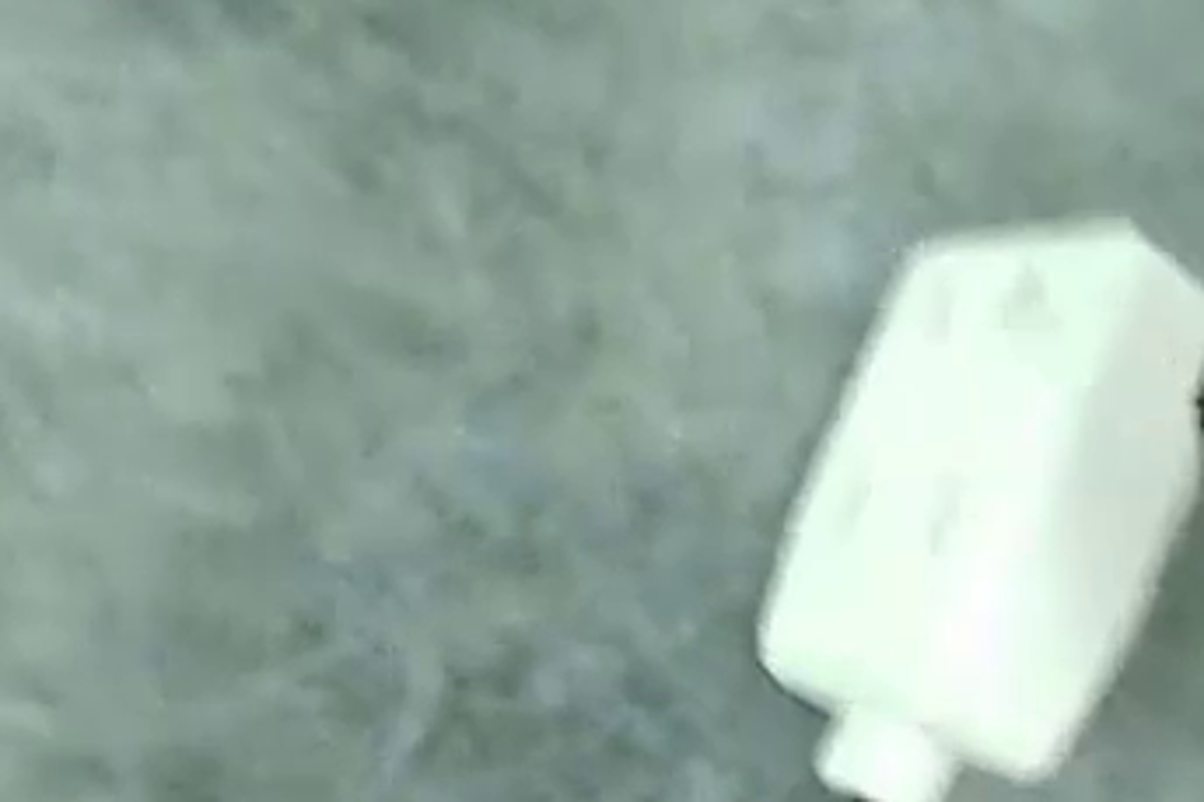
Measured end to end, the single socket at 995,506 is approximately 6 centimeters.
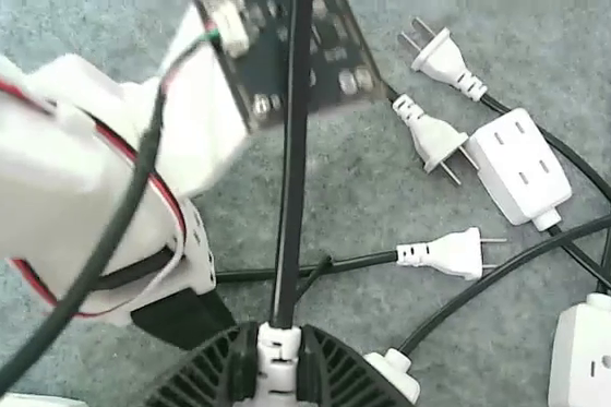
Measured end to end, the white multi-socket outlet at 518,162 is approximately 6 centimeters.
